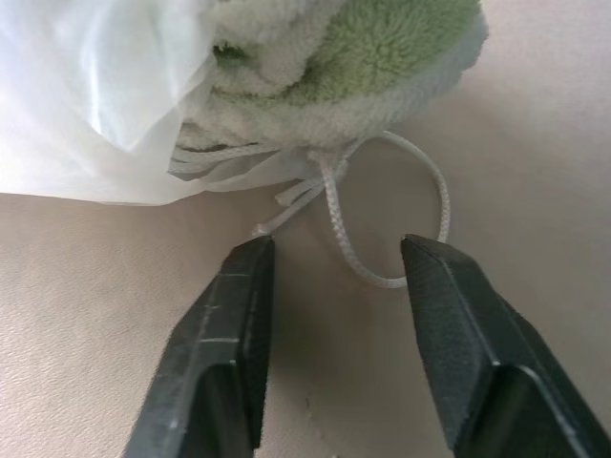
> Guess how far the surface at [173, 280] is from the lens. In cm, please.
roughly 10 cm
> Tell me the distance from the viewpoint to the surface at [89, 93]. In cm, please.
roughly 7 cm
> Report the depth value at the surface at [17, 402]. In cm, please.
roughly 9 cm
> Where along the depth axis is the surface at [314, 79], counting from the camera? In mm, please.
roughly 72 mm
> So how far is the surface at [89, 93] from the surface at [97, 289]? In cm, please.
roughly 5 cm
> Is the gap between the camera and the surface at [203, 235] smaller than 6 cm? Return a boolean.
false
